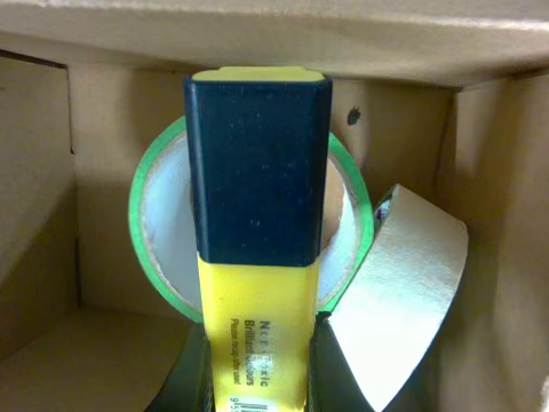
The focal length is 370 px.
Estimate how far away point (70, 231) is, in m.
0.197
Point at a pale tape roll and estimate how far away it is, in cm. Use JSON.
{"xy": [160, 205], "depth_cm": 14.4}
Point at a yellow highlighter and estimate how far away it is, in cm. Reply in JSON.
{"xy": [257, 108], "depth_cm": 6.0}
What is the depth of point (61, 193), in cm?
19.0
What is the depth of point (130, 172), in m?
0.192
